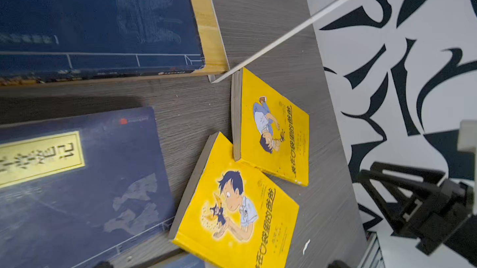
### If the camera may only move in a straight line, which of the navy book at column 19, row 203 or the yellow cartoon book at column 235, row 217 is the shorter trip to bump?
The navy book

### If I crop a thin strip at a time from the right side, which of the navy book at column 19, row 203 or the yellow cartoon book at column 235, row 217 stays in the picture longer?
The navy book

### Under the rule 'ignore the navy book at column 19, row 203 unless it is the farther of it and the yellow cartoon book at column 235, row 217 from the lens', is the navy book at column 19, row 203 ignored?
Yes

